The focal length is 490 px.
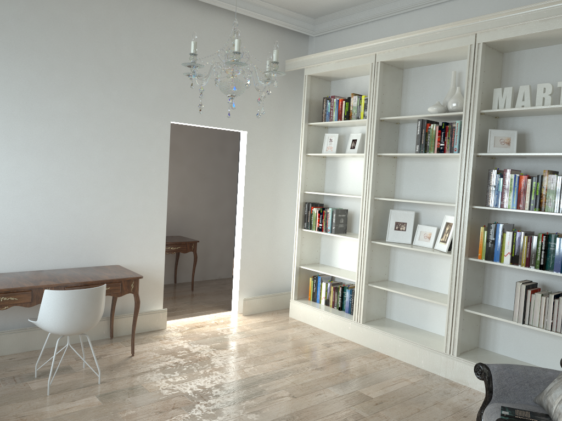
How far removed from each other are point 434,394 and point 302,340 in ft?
4.56

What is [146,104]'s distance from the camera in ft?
14.7

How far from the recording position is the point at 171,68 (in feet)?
15.2

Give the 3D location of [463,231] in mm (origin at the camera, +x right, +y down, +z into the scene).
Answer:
(1422, 160, 3794)

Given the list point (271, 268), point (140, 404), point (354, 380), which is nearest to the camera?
point (140, 404)

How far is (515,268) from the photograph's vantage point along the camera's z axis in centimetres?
385

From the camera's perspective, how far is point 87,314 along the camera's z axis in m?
3.28

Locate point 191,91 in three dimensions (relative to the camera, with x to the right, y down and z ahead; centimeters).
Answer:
(-88, -117, 478)

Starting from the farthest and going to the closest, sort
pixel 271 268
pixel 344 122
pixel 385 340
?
pixel 271 268, pixel 344 122, pixel 385 340

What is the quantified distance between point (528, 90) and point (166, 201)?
3.24m

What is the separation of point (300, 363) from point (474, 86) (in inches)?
102

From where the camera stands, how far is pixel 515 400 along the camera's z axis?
2.57 m

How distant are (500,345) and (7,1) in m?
4.72

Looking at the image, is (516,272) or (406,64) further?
(406,64)

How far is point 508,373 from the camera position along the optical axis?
2.61 meters

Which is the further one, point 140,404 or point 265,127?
point 265,127

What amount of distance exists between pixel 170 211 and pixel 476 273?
403cm

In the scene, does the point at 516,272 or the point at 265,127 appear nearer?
the point at 516,272

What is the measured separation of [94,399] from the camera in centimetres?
320

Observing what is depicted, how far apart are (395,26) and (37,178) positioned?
11.6 ft

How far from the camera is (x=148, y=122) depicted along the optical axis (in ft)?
14.8

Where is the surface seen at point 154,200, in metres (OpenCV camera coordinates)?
(-1.20, -0.09, 4.63)

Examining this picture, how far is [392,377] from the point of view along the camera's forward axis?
3.85 metres
